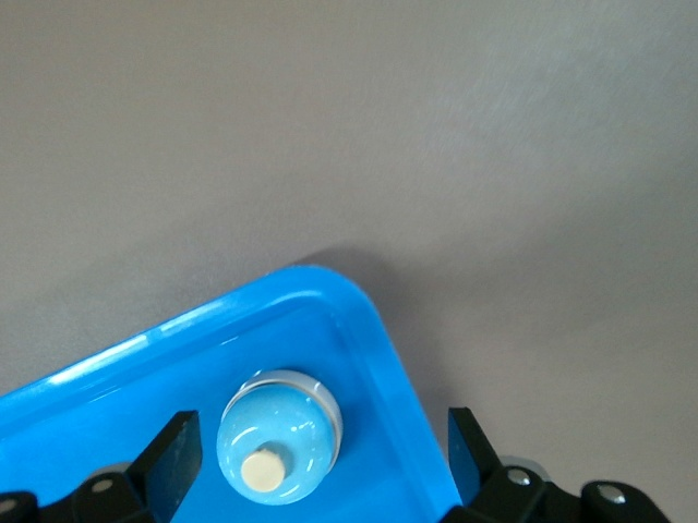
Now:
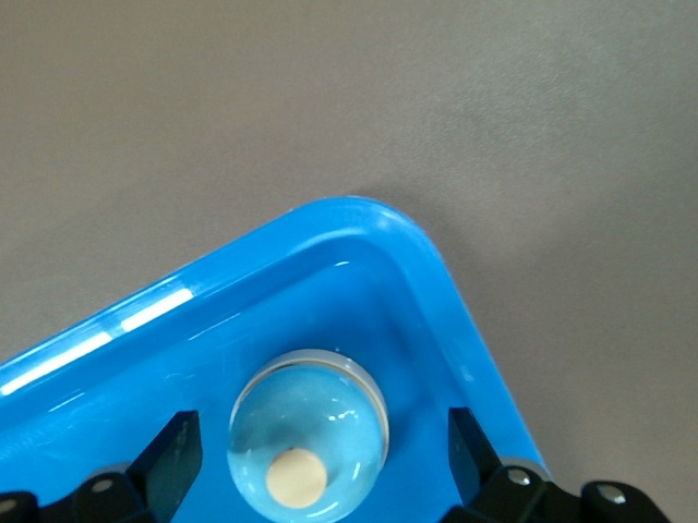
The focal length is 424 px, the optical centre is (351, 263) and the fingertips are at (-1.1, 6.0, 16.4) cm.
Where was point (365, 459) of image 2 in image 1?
[318, 457]
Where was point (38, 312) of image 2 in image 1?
[79, 327]
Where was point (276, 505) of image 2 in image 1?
[249, 489]
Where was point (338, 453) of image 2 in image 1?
[297, 453]
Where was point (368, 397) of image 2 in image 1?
[324, 411]
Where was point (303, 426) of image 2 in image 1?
[272, 433]
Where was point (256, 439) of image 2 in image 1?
[237, 440]
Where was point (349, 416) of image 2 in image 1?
[307, 426]
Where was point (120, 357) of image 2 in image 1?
[146, 365]
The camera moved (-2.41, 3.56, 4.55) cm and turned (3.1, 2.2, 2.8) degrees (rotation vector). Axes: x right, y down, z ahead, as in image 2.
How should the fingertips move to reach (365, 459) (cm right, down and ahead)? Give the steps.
Same point in image 1: (318, 457)
Lens distortion: small
Corrected for the turn = (318, 457) rotated by (-3.1, -2.2, -2.8) degrees = (311, 488)
Disparity in x = 311 - 365 = -54 px
Pixels from centre = 311 - 351 = -40 px
Depth = (focal length · move right - pixels from centre · move ahead) / disparity = (424 · (-2.41) - (-40) · 4.55) / (-54) = (-1021.84 - (-182)) / (-54) = -839.84 / (-54) = 15.6 cm
Right of the camera = (x - centre x) · depth / focal length = (365 - 351) · 15.6 / 424 = 0.5 cm
Down from the camera = (y - centre y) · depth / focal length = (459 - 263) · 15.6 / 424 = 7.2 cm
Offset = (right, down, depth) - fingertips = (0.5, 7.2, 15.6) - (-1.1, 6.0, 16.4) = (1.6, 1.2, -0.8) cm
Is that point where the fingertips would close? maybe
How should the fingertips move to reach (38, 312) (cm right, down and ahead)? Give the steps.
Same point in image 1: (79, 327)
Lens distortion: small
Corrected for the turn = (79, 327) rotated by (-3.1, -2.2, -2.8) degrees = (57, 367)
Disparity in y = 367 - 312 = 55 px
Pixels from centre = 367 - 263 = 104 px
Depth = (focal length · move down - pixels from centre · move ahead) / disparity = (424 · 3.56 - 104 · 4.55) / 55 = (1509.44 - 473.2) / 55 = 1036.24 / 55 = 18.8 cm
Right of the camera ≈ -14.1 cm
Down from the camera ≈ 2.2 cm
Offset = (right, down, depth) - fingertips = (-14.1, 2.2, 18.8) - (-1.1, 6.0, 16.4) = (-13.0, -3.8, 2.4) cm
Is that point where the fingertips would close? no
